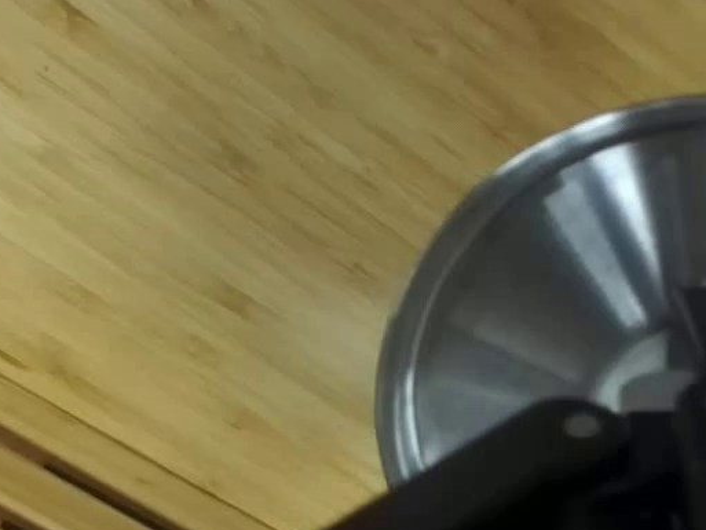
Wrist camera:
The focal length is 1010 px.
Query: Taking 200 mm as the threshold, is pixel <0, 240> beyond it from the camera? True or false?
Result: True.
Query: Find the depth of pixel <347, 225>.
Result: 296 mm.
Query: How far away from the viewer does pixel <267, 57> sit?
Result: 275 mm.
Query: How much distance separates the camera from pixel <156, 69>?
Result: 286 mm.
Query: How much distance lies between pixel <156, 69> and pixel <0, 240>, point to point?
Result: 80 mm.
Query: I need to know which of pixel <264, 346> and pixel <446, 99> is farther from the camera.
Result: Pixel <264, 346>.
